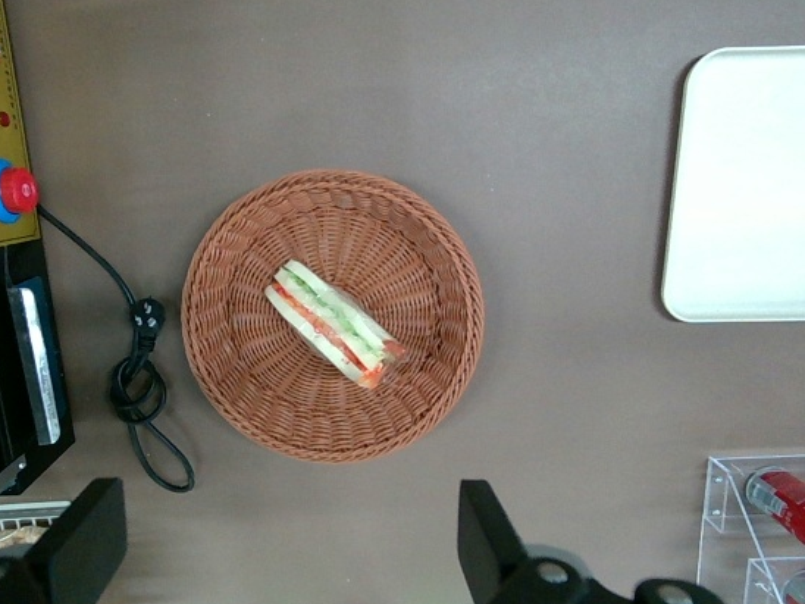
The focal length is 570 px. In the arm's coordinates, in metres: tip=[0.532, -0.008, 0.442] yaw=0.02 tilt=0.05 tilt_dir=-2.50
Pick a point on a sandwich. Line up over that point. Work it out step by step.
Sandwich: pixel (334, 322)
Going straight down, the gripper lands at: (341, 274)
Gap right in the image ~ -0.005 m
Gap up in the image ~ -0.033 m
Image right, in the arm's axes = (cos(yaw), sin(yaw)) = (cos(0.02), sin(0.02)) = (1.000, 0.020)
Image up, in the arm's axes = (-sin(yaw), cos(yaw)) = (-0.020, 1.000)
Move = gap right * image right + gap up * image up = -0.005 * (1.000, 0.020) + (-0.033) * (-0.020, 1.000) = (-0.004, -0.033) m
Target = tip + move = (0.532, -0.008) + (-0.004, -0.033) = (0.528, -0.041) m
Distance to move = sqrt((-0.004)**2 + (-0.033)**2) = 0.033 m
Lined up already (within 0.02 m)? 0.033 >= 0.02, so no
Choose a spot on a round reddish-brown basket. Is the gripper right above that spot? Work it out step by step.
Round reddish-brown basket: pixel (232, 371)
Going straight down, the gripper lands at: (341, 274)
Gap right in the image ~ -0.115 m
Gap up in the image ~ -0.100 m
Image right, in the arm's axes = (cos(yaw), sin(yaw)) = (cos(0.02), sin(0.02)) = (1.000, 0.020)
Image up, in the arm's axes = (-sin(yaw), cos(yaw)) = (-0.020, 1.000)
Move = gap right * image right + gap up * image up = -0.115 * (1.000, 0.020) + (-0.100) * (-0.020, 1.000) = (-0.113, -0.102) m
Target = tip + move = (0.532, -0.008) + (-0.113, -0.102) = (0.419, -0.110) m
Distance to move = sqrt((-0.113)**2 + (-0.102)**2) = 0.152 m
Lined up (within 0.02 m)? 0.152 >= 0.02, so no
